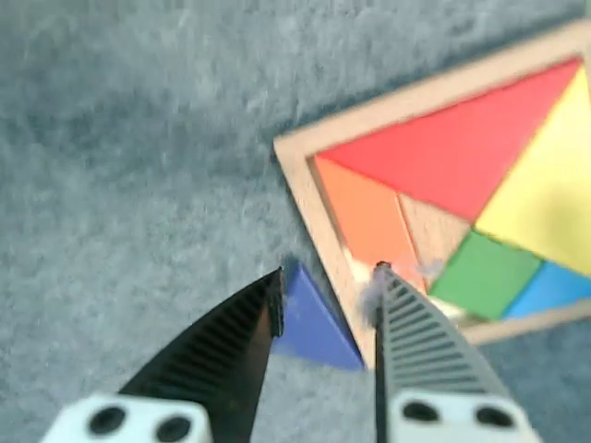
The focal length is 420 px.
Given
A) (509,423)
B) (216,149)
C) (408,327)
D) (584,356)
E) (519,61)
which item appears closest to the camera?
(509,423)

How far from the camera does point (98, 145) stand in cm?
17.1

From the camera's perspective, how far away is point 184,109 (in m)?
0.16

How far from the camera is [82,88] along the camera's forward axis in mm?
162

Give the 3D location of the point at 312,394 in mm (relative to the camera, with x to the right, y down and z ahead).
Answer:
(9, 89, 217)

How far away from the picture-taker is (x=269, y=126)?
165mm

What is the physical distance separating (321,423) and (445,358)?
0.16 meters

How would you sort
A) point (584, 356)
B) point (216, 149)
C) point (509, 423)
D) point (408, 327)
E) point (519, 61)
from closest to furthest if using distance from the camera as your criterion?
1. point (509, 423)
2. point (408, 327)
3. point (519, 61)
4. point (216, 149)
5. point (584, 356)

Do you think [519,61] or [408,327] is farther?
[519,61]

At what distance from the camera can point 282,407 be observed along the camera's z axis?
221 mm

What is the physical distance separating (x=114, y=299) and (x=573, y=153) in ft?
0.67

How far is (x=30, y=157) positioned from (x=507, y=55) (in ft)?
0.61

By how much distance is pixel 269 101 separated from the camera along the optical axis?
0.16 meters

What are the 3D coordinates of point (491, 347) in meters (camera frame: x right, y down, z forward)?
(0.093, 0.060, 0.200)

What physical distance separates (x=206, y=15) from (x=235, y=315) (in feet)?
0.36

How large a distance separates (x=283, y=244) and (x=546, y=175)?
107mm

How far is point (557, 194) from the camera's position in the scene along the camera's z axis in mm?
160

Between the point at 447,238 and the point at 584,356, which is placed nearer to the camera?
the point at 447,238

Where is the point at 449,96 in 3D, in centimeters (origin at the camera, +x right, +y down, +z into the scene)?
(5.5, -4.5, 14.9)

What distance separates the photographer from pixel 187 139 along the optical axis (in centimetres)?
16.8

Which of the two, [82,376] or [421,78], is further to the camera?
[82,376]

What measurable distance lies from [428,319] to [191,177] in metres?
0.11

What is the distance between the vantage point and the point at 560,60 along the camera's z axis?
14.3cm
